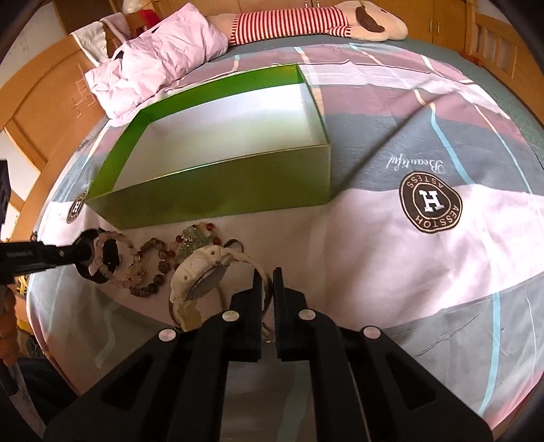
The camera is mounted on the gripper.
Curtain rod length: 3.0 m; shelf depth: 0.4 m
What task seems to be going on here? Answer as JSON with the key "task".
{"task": "picking up bracelets from the bed, possibly to put them in the box"}
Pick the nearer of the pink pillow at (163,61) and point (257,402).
point (257,402)
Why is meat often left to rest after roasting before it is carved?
Resting helps the meat hold on to its juices when it is cut.
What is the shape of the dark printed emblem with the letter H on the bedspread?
Round, like a circle
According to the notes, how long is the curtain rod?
The curtain rod is 3.0 m long.
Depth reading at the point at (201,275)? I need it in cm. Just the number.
11.6
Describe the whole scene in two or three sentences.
An open green box with a white interior sits on a bed covered with a grey, pink and white striped spread. Several bracelets or bangles lie in front of it, near black gripper parts. A pink pillow and a plush toy with a red-and-white striped body are at the back of the bed.
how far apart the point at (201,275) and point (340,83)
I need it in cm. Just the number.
40.4
